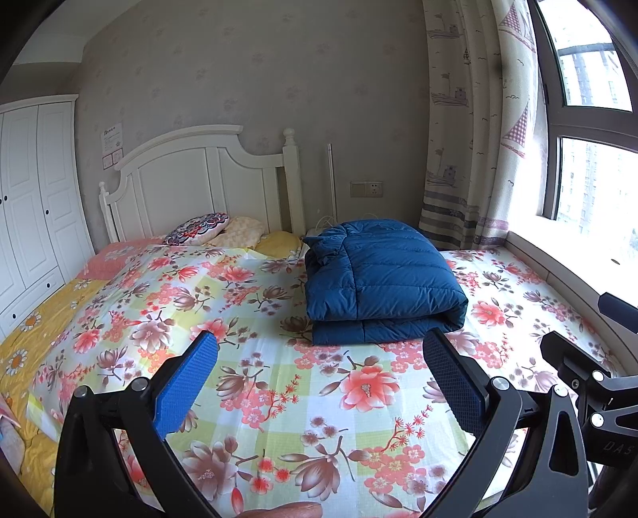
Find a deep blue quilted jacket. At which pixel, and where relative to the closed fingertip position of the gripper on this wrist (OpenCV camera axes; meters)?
(381, 278), offset (0.091, -0.012, 0.231)

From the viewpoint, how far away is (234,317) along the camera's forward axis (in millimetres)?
451

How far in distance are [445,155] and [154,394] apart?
3.762ft

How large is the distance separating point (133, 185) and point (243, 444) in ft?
5.676

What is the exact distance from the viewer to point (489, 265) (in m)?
0.552

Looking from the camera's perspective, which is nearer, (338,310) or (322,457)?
(322,457)

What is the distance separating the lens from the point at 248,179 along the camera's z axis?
1.240 meters

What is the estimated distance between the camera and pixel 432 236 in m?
1.030

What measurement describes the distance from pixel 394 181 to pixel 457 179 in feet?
1.337

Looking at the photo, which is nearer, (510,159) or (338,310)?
(338,310)

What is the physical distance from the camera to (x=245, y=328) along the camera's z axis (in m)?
0.423

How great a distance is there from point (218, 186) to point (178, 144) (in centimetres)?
38.2

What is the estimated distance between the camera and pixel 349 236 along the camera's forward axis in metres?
0.491

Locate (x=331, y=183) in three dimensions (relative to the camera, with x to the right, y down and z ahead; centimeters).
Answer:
(5.4, -42.3, 124.5)

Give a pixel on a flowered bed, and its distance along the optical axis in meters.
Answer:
(279, 383), 0.310 meters

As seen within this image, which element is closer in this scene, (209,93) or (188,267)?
(188,267)

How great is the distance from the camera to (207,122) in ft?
3.690

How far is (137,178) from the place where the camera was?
1220 mm

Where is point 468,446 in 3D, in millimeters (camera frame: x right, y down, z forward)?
(169, 210, 182)
